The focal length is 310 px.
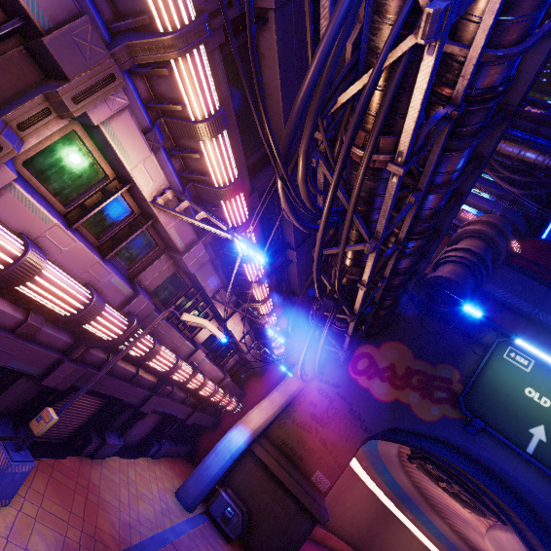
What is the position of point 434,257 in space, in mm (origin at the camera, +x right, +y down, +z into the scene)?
(12696, -1393, 25244)

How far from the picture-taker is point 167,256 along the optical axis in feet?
30.5

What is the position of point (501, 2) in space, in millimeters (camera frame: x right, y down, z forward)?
(3832, -4618, 5562)

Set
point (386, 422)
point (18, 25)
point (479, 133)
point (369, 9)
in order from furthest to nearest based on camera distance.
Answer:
point (386, 422) → point (479, 133) → point (369, 9) → point (18, 25)

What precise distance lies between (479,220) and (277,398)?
57.8 feet

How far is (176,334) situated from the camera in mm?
11147

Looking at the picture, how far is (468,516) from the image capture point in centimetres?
3008

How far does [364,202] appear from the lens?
8.12 meters

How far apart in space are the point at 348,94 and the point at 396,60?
906 mm

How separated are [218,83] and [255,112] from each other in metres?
4.15

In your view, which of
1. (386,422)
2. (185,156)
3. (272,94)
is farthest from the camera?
(386,422)

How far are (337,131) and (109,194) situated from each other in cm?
879

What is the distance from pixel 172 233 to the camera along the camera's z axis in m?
8.38

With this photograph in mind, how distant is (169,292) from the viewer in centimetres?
1073

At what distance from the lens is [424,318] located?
21097 millimetres

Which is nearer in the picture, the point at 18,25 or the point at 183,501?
the point at 18,25

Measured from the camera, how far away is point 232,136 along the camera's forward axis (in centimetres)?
818

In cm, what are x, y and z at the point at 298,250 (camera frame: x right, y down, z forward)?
(108, -116, 1497)

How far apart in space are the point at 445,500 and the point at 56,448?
3928 cm

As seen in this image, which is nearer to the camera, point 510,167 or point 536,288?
point 536,288

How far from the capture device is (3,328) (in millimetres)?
6477

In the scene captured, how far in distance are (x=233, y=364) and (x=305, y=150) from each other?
48.9ft

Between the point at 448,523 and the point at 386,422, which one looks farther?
the point at 448,523
